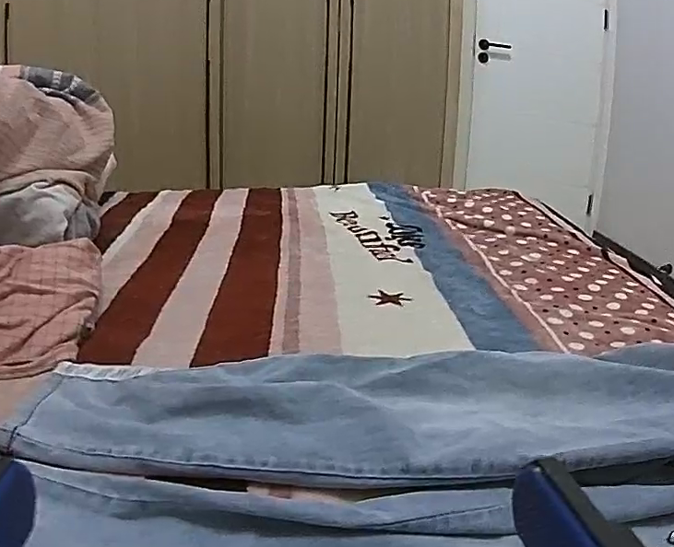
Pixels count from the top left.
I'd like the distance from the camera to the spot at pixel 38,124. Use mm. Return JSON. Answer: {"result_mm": 767}
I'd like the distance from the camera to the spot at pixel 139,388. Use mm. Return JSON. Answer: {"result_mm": 450}
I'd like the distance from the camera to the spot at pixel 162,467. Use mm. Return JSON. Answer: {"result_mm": 360}
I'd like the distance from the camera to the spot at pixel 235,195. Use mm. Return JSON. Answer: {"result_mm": 1223}
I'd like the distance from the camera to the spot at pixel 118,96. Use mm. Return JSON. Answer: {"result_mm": 1846}
